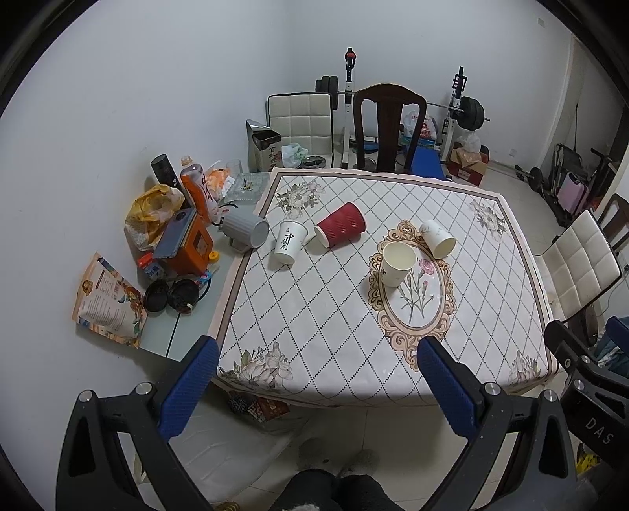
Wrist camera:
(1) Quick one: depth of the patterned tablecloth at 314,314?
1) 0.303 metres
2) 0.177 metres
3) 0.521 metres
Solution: 3)
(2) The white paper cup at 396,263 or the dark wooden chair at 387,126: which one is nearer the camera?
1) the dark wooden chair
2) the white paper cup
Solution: 2)
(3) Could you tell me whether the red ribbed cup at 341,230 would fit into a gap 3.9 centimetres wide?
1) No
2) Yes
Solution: 1)
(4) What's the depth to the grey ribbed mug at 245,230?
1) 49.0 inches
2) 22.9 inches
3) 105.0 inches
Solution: 2)
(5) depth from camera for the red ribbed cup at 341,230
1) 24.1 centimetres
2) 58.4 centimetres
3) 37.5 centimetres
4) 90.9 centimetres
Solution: 2)
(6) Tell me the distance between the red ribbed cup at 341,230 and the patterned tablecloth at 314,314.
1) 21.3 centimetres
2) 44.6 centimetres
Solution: 1)
